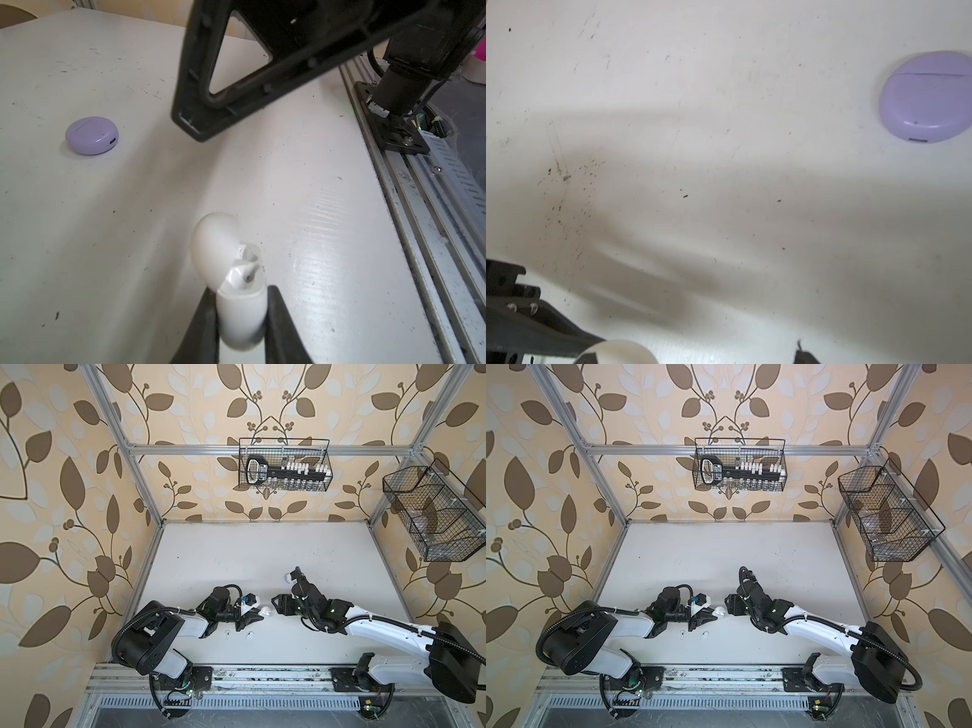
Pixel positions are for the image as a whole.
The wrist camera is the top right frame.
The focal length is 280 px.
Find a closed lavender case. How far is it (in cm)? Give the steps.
Position in the image: (934, 97)
Opposite edges: (934, 51), (934, 142)
Size in the image = 142 - 51 = 91 px
Real size ~ 4.9 cm
Depth = focal length * real size / size in the image = 280 * 4.9 / 91 = 15.1 cm
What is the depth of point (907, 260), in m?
0.161
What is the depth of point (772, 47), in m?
0.228
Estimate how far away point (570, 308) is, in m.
0.266
